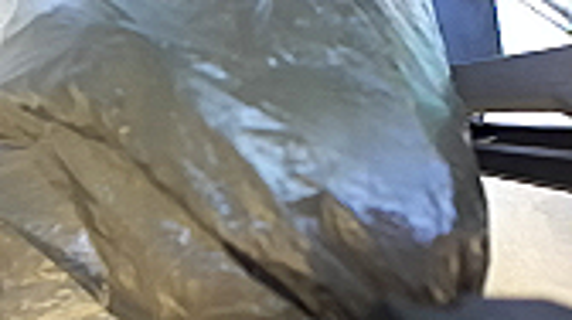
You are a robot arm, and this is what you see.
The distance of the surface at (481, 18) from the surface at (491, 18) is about 3.2 centimeters.
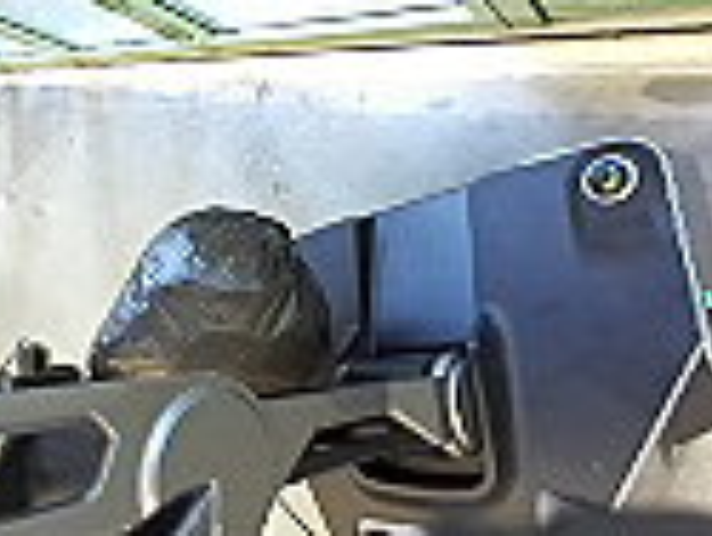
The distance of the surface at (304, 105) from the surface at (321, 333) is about 78.8 centimeters.
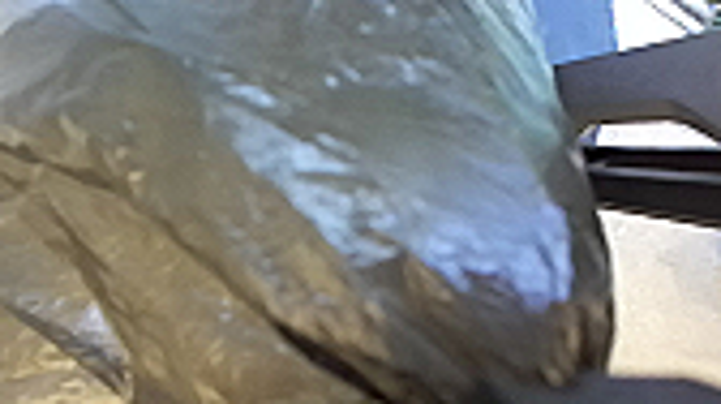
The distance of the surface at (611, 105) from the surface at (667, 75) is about 2.4 centimeters.
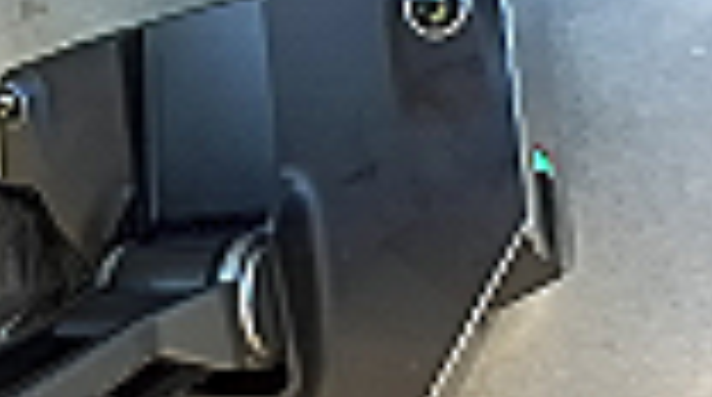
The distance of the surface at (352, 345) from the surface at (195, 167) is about 24.7 centimeters.
